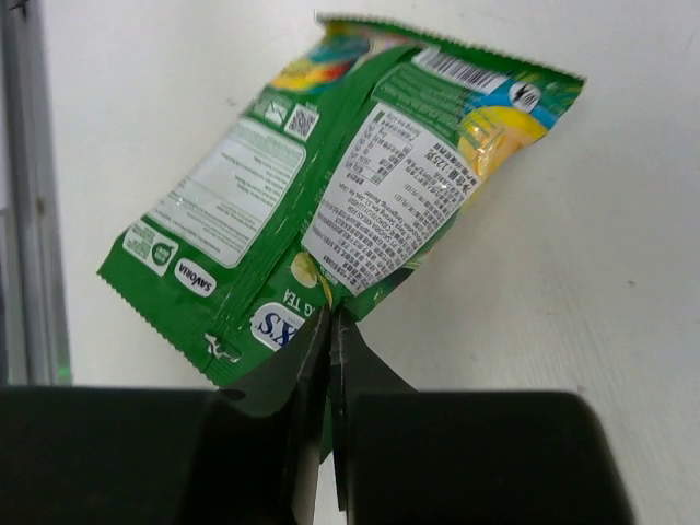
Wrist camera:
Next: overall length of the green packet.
about 0.167 metres
